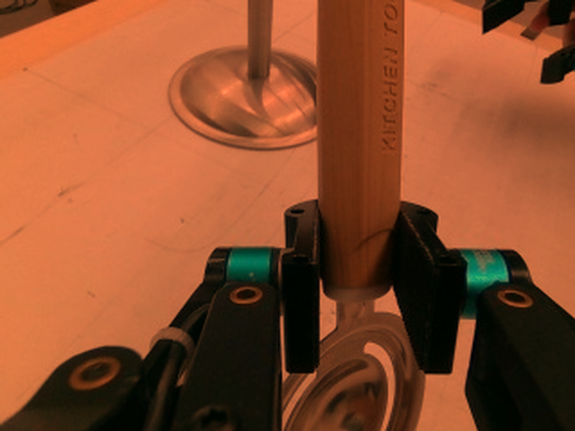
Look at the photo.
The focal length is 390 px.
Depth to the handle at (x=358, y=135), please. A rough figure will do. Somewhere near 0.09m.
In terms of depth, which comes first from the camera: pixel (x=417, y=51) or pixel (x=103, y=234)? The nearer one is pixel (x=103, y=234).
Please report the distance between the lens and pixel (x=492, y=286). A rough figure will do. It's about 0.07m away.
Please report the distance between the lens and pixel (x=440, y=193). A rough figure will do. That's 0.29m.
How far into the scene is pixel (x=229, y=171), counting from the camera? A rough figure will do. Somewhere near 0.28m.
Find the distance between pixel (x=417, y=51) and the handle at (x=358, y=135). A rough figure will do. Estimated: 0.39m.
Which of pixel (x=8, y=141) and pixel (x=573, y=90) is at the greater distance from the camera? Pixel (x=573, y=90) is farther.
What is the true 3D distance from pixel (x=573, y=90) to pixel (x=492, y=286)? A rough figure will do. Straight line: 0.47m.
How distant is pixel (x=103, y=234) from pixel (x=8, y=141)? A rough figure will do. My estimate is 0.11m.
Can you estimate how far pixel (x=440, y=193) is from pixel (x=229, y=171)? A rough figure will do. Close to 0.16m.
